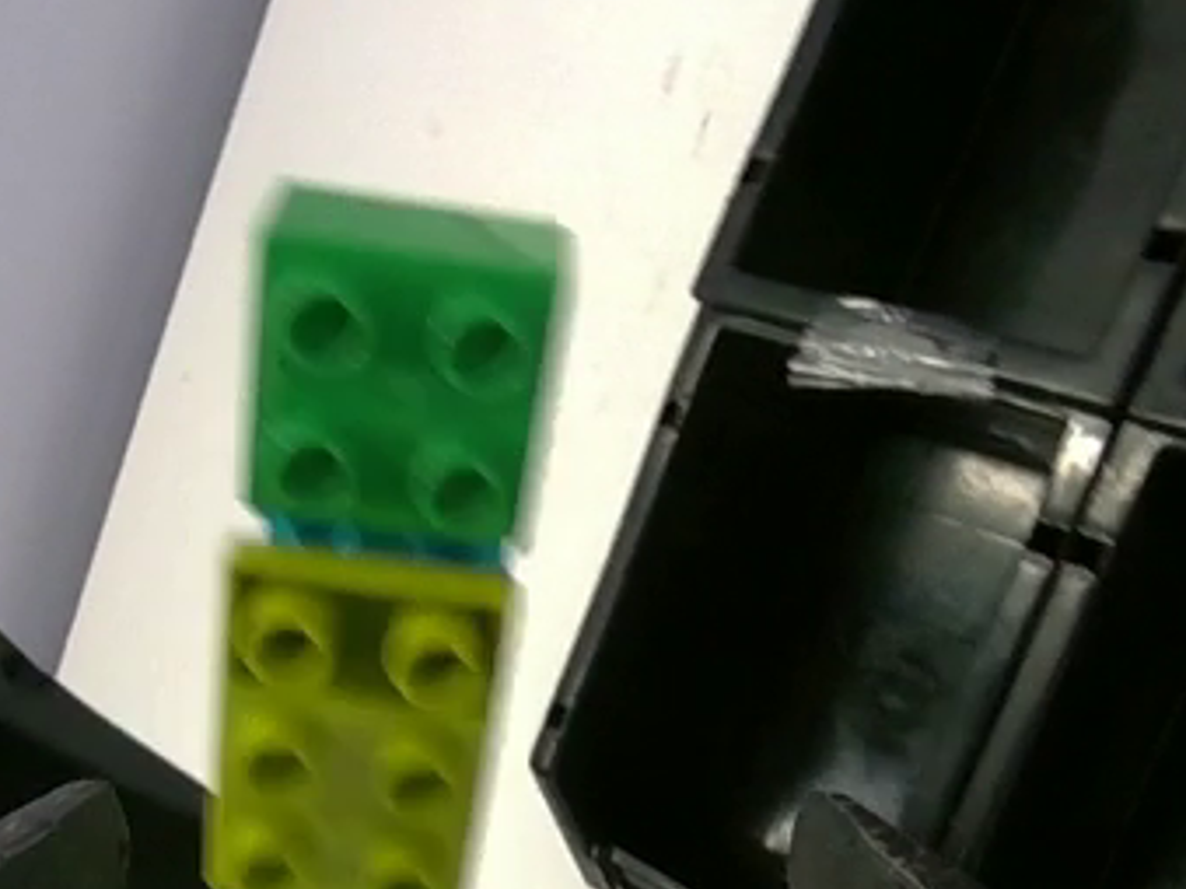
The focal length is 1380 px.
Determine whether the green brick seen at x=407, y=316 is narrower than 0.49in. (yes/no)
No.
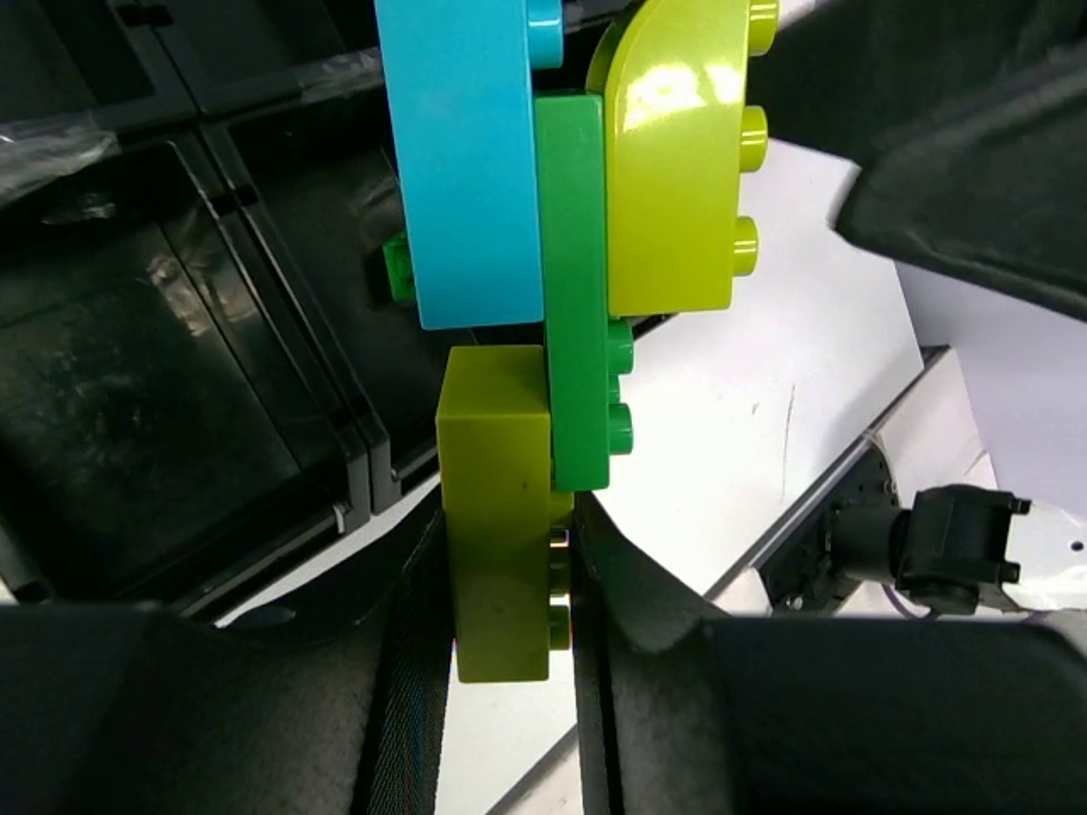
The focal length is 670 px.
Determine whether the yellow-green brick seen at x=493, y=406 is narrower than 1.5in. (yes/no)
Yes.
